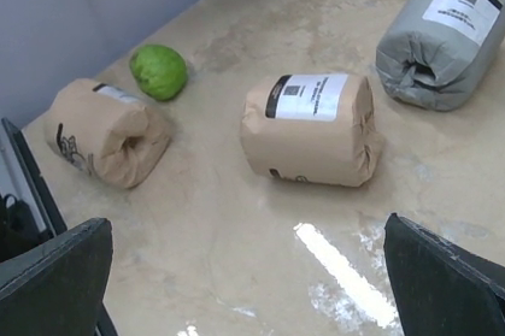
Q: Panning a tight window horizontally from the tan roll at pixel [113, 135] toward the grey roll at pixel [438, 48]: is that a pan to the right or left?
A: Right
Q: To guard the grey roll at pixel [438, 48] against a sideways collision with the tan roll at pixel [113, 135], on which side of the grey roll at pixel [438, 48] should a bumper go, left or right?
A: Left
